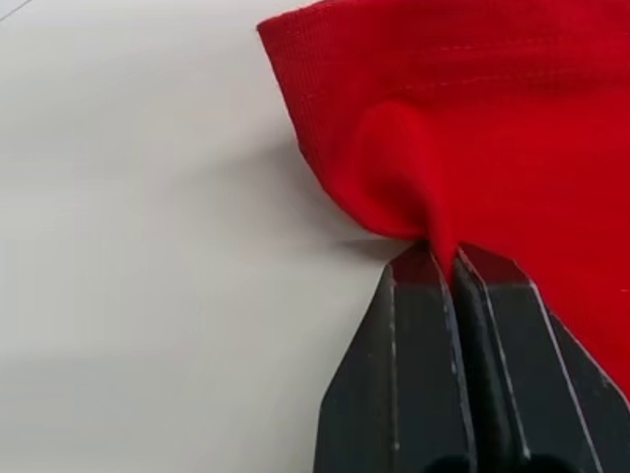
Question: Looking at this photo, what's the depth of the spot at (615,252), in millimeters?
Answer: Approx. 95 millimeters

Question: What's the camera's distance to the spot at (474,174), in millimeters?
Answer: Approx. 101 millimeters

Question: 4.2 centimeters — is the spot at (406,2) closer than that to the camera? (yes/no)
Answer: No

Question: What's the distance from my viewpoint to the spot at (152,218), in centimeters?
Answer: Approx. 10.7 centimeters

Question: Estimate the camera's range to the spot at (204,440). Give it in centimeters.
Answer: Approx. 8.9 centimeters

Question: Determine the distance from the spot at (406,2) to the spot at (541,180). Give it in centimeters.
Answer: Approx. 3.8 centimeters

